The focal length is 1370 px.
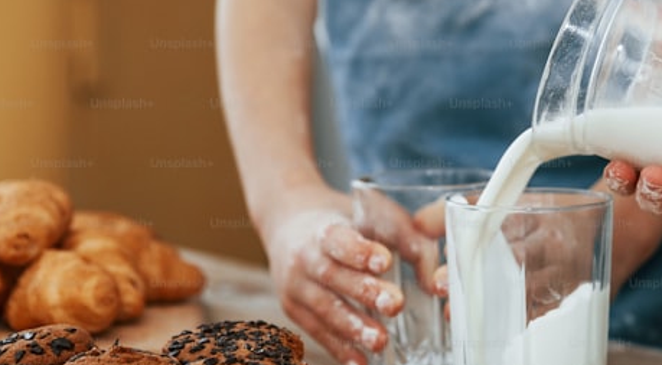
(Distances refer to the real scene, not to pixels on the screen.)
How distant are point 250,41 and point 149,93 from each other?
1.55 m

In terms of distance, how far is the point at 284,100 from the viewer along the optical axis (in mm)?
1480

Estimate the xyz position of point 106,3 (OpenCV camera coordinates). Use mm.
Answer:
(-473, -379, 2976)

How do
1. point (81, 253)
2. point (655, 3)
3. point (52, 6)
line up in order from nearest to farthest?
point (655, 3), point (81, 253), point (52, 6)

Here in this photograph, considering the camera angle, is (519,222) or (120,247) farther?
(120,247)

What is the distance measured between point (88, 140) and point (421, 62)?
5.22 feet

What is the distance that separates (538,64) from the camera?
58.6 inches

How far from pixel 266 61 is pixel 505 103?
27 cm

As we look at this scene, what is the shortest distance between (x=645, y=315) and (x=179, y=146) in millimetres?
1787

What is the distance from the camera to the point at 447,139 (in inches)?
60.8

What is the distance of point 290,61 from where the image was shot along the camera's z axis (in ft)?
4.97

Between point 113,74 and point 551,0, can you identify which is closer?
point 551,0

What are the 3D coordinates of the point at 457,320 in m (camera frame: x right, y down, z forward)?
(0.09, 0.10, 0.97)

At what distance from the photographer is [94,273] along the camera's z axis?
123cm

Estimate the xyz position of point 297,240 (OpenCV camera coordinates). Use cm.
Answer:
(-3, 5, 123)

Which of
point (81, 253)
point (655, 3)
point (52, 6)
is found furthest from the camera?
point (52, 6)

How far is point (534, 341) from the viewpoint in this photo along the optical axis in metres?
0.93

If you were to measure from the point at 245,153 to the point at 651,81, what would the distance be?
0.64 meters

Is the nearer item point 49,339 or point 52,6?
point 49,339

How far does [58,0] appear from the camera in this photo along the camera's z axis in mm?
2949

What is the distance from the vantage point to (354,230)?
3.66ft

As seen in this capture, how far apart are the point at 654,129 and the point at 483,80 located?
2.08ft

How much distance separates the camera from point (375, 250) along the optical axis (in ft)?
3.54
